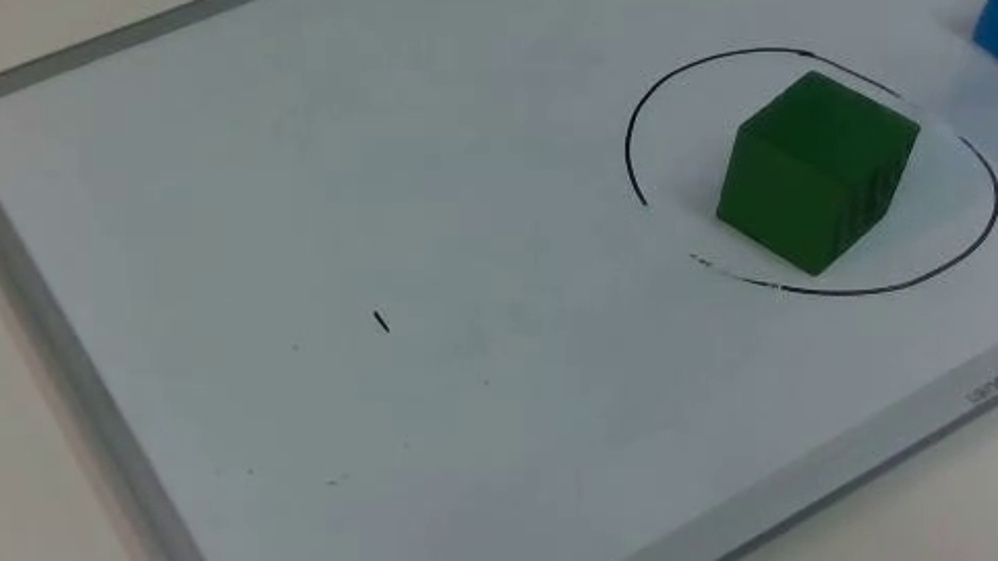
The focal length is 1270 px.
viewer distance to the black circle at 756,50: 60 cm
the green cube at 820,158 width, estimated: 7 cm
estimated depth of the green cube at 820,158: 48 cm
